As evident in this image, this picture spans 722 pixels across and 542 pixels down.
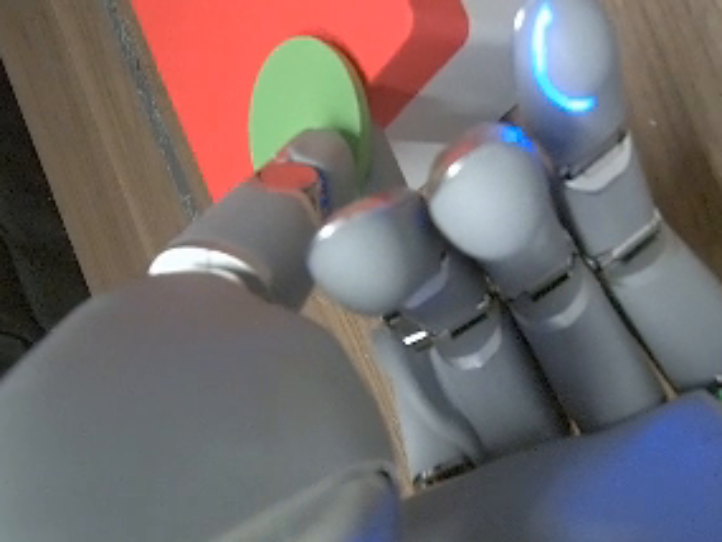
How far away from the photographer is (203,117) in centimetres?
21.3

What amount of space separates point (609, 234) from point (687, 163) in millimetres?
91

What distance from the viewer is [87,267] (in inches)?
24.22

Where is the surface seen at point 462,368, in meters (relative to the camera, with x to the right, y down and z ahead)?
(0.019, 0.016, 0.101)

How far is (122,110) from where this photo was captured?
470 millimetres

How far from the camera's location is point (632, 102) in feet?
0.554

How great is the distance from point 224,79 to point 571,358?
0.489 feet

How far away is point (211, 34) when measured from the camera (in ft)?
0.651

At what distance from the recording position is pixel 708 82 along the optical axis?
15.1 centimetres

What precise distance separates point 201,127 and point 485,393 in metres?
0.154

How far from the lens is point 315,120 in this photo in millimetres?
147

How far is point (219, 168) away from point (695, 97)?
15.9 cm

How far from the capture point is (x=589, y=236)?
0.094m

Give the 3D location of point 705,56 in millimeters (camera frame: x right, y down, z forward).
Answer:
(100, -57, 150)

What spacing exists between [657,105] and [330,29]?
3.92 inches

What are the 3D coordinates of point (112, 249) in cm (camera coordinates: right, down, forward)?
(-21.1, -1.6, 55.2)

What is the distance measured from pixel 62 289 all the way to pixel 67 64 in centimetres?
20.2

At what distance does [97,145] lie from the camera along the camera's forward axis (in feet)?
1.711
